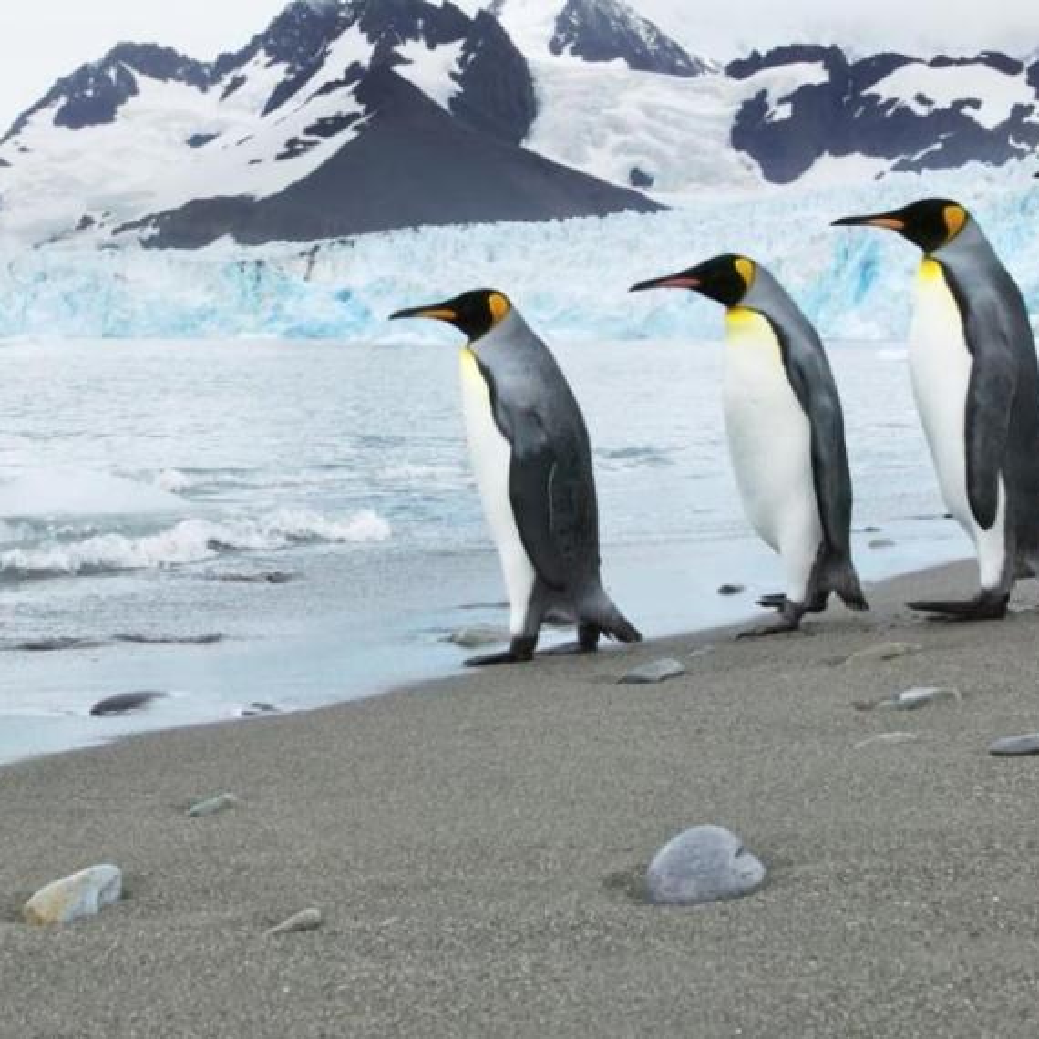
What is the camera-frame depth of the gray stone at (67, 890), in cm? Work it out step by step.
Edges: (22, 917), (124, 876)
Physical size across the line of sight ≈ 13.4 cm
Size in pixels = √((124 - 22)² + (917 - 876)²) = 110 px
Focal length ≈ 1850 px
Depth = focal length · physical size / size in pixels = 1850 · 13.4 / 110 = 225.4 cm
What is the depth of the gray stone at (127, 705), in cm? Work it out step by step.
Edges: (88, 710), (167, 696)
Physical size across the line of sight ≈ 18.9 cm
Size in pixels = √((167 - 88)² + (710 - 696)²) = 80 px
Depth = focal length · physical size / size in pixels = 1850 · 18.9 / 80 = 437.1 cm
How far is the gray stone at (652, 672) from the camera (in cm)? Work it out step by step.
Edges: (618, 681), (684, 663)
Physical size across the line of sight ≈ 15.5 cm
Size in pixels = √((684 - 618)² + (681 - 663)²) = 68 px
Depth = focal length · physical size / size in pixels = 1850 · 15.5 / 68 = 421.7 cm
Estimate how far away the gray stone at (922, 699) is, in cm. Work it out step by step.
Edges: (874, 707), (957, 691)
Physical size across the line of sight ≈ 15.2 cm
Size in pixels = √((957 - 874)² + (707 - 691)²) = 85 px
Depth = focal length · physical size / size in pixels = 1850 · 15.2 / 85 = 330.8 cm
